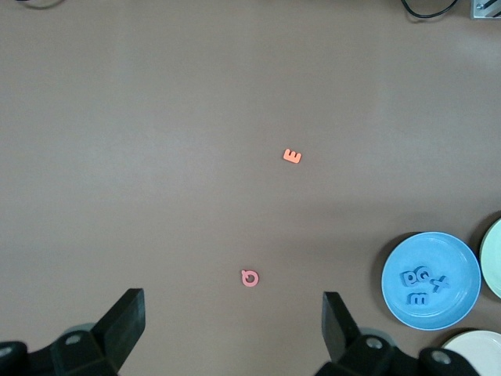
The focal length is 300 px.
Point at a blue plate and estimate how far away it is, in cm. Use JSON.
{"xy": [430, 280], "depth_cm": 61.2}
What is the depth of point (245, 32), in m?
0.597
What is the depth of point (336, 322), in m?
0.123
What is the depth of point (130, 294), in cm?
14.2
